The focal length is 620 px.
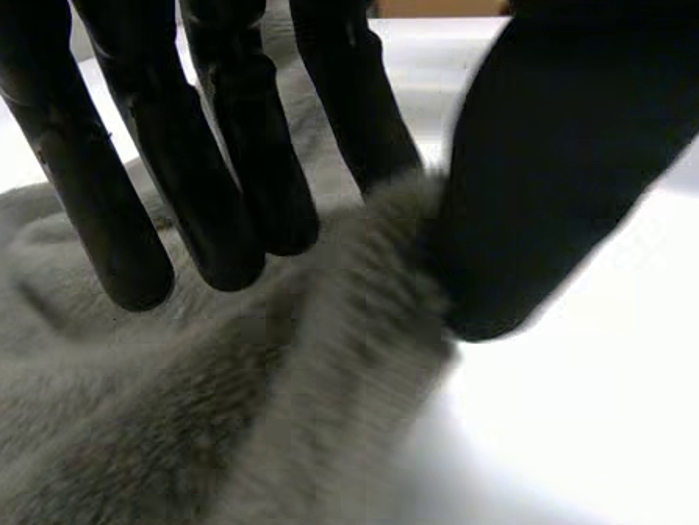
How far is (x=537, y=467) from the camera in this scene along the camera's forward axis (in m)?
0.191

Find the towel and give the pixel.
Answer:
(52,452)

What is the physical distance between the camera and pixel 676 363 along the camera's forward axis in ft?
0.733

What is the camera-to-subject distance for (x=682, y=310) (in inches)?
9.71

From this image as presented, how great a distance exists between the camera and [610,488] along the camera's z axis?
183mm

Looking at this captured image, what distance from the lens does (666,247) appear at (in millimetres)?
283

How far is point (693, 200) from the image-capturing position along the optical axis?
12.37 inches

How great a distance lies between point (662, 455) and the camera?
0.191 meters
